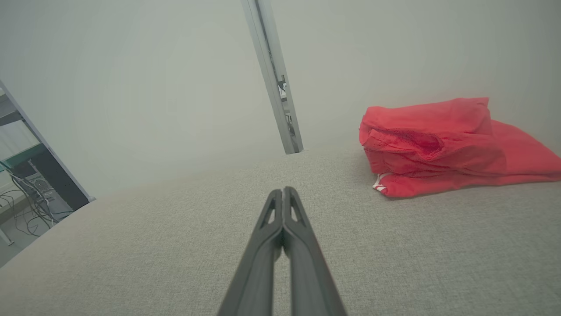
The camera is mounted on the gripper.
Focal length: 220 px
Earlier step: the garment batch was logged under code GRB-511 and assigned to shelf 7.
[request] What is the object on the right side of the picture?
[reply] It is a folded piece of red fabric.
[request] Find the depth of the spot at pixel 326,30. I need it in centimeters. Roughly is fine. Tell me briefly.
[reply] The depth is 60 cm.
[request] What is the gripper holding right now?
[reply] The gripper isn't holding anything; its fingers are closed and empty.
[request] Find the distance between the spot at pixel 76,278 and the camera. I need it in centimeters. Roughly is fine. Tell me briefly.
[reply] It's about 30 cm away.
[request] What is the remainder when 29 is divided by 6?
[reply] The remainder is 5.
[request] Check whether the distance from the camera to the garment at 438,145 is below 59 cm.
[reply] yes
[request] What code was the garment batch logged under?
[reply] The garment batch was logged under code GRB-511.
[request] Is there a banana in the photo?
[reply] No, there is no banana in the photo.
